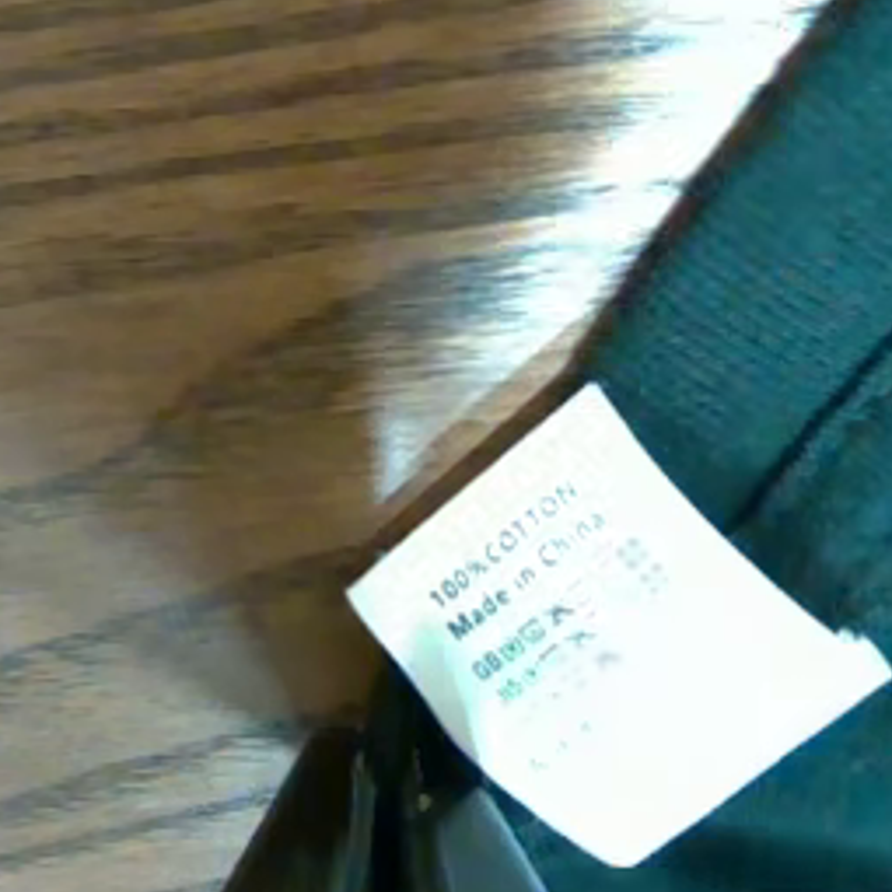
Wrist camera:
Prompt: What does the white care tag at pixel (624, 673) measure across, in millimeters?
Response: 32mm

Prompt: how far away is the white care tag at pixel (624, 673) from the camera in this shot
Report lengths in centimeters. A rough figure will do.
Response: 8cm

